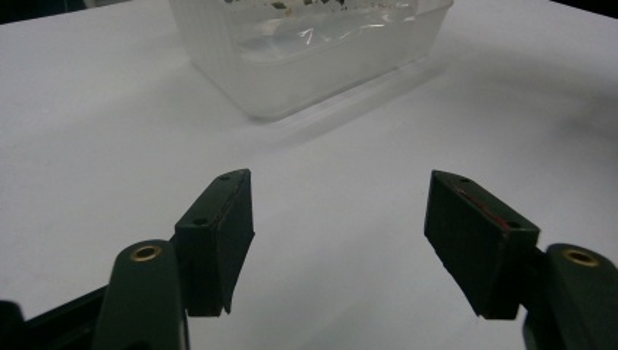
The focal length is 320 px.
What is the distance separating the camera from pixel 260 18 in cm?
31.6

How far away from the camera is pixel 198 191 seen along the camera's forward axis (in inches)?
7.49

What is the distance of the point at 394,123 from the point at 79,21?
1.113 ft

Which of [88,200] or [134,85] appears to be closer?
[88,200]

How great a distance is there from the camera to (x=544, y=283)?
6.3 cm

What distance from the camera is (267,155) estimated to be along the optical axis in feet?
0.70

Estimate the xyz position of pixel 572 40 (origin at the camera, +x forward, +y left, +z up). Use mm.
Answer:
(376, -317, 161)

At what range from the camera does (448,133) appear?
0.791 feet

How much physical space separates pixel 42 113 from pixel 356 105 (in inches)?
9.27

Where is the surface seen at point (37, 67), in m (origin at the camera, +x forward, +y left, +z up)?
(0.267, 0.230, 0.091)

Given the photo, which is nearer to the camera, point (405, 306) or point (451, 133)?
point (405, 306)

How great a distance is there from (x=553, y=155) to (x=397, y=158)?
0.12 metres

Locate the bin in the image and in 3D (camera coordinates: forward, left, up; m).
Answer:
(314, 56), at (0.216, -0.004, 0.081)

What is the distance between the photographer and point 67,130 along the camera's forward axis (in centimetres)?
21.8

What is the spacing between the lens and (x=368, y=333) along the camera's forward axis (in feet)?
0.47

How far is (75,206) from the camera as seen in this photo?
0.18 metres

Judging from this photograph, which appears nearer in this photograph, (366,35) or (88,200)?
(88,200)

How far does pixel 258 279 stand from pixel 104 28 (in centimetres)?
31.9
